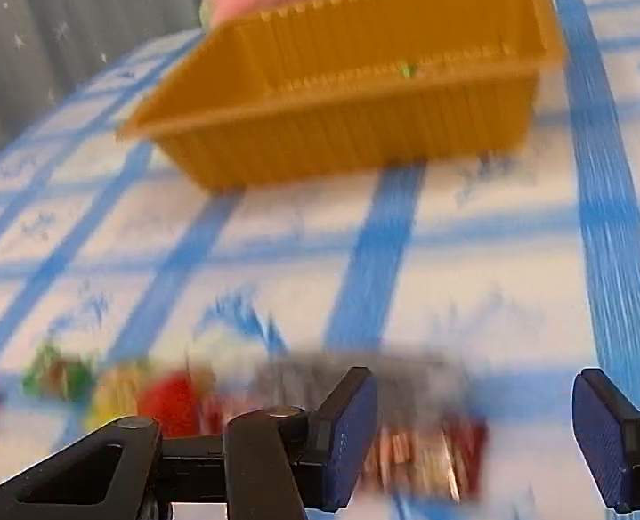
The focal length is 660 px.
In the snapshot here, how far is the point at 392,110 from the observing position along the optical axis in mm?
349

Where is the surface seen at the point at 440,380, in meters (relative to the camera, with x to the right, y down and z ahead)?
(0.038, 0.040, 0.213)

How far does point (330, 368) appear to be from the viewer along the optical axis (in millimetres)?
238

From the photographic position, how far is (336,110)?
0.354 meters

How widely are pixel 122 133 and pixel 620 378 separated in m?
0.315

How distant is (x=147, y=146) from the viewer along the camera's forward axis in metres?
0.543

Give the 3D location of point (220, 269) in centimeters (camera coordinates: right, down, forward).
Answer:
(-5.5, 0.5, 36.1)

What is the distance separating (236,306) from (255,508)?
260 mm

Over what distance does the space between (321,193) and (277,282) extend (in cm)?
8.0

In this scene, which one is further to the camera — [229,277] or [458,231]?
[229,277]

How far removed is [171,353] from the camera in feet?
1.034

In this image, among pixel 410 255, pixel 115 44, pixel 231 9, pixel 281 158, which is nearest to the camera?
pixel 410 255

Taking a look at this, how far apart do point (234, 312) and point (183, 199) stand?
0.464 feet

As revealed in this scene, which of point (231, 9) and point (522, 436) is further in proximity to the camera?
point (231, 9)

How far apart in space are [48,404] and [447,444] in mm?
208

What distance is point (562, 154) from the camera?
13.79 inches

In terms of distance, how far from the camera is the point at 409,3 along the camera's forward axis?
483 millimetres

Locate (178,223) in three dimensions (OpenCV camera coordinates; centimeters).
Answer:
(-9.1, -2.3, 42.1)

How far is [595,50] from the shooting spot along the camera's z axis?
44.6cm

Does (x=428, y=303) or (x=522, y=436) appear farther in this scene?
(x=428, y=303)

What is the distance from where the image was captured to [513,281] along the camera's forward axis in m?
0.280

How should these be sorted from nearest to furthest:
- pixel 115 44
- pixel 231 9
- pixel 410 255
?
pixel 410 255
pixel 231 9
pixel 115 44

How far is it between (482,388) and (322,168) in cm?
19.7
